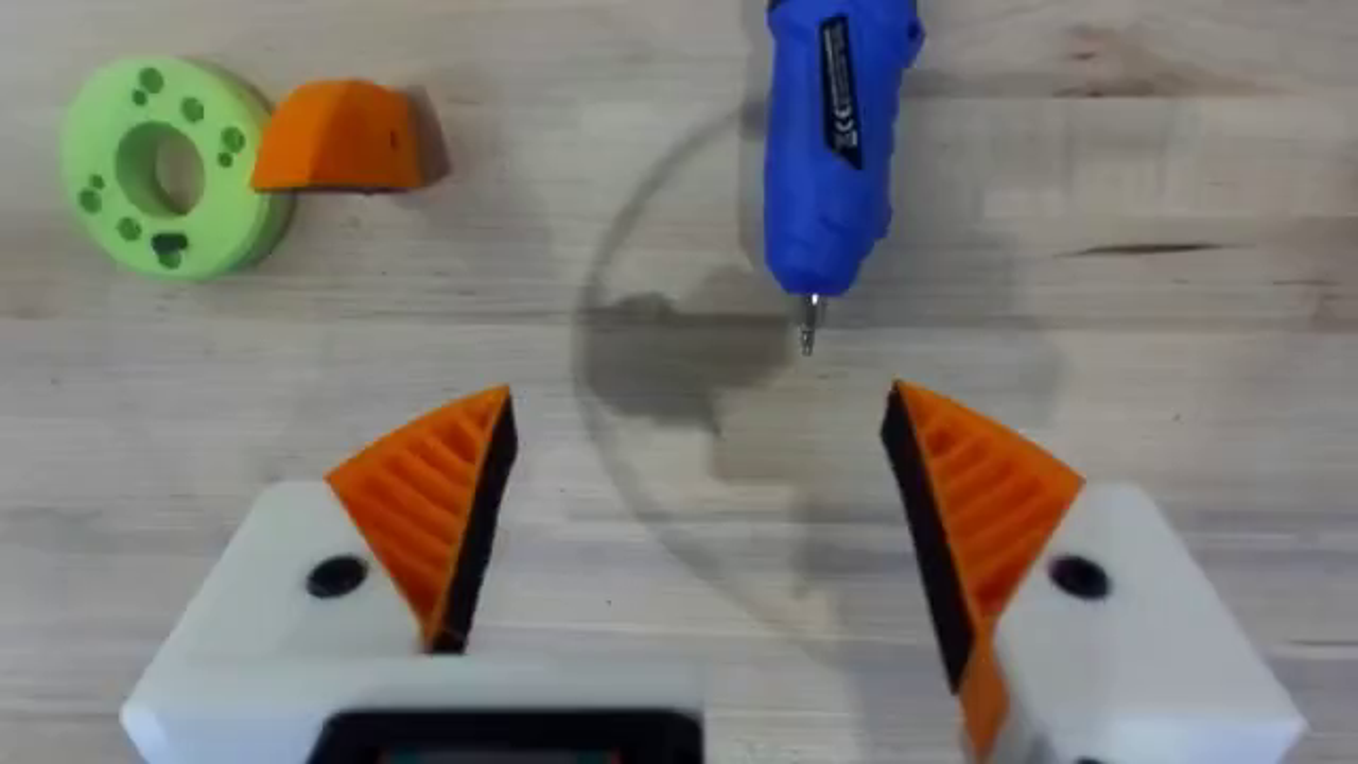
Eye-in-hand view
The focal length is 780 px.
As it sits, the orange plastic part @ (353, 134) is 3 in tall.
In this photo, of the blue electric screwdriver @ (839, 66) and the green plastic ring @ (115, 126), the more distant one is the green plastic ring.
